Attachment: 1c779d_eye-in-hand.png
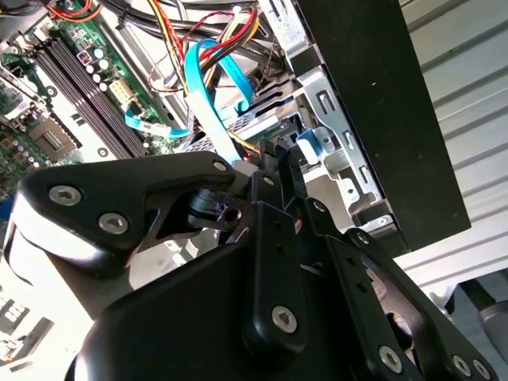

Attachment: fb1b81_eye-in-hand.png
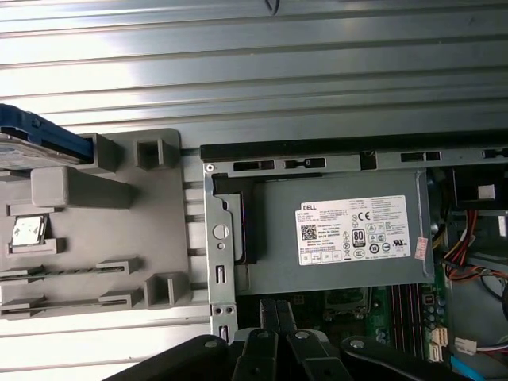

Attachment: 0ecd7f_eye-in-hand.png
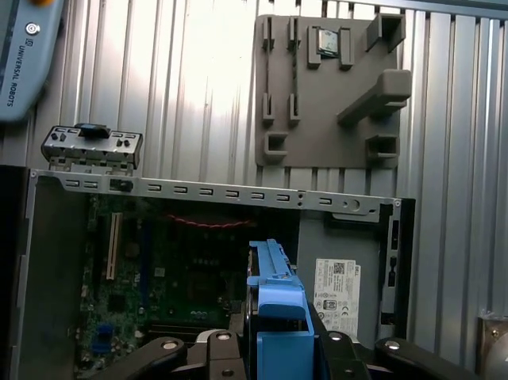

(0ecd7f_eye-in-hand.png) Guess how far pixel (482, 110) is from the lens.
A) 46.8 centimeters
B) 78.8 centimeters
A
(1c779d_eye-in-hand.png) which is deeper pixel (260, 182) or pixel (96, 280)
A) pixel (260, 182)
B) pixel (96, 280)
A
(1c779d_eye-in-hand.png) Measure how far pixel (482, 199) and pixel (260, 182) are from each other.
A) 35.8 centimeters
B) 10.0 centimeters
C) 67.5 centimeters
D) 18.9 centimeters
A
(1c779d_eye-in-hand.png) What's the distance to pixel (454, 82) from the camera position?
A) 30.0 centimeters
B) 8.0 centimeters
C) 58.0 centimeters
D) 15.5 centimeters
A
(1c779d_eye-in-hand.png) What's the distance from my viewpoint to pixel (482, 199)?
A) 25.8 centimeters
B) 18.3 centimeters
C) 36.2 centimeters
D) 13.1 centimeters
C
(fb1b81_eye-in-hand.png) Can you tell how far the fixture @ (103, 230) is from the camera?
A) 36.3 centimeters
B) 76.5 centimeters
A
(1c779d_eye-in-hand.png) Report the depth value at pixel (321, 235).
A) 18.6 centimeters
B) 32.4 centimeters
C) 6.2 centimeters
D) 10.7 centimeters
D
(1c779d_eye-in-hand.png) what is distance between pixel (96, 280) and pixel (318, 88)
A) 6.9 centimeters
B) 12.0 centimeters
B
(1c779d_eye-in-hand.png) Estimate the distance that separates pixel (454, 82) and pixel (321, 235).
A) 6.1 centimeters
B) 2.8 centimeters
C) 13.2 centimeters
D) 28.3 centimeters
D
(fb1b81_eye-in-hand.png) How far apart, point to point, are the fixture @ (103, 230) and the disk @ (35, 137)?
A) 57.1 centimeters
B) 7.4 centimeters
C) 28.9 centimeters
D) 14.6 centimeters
D
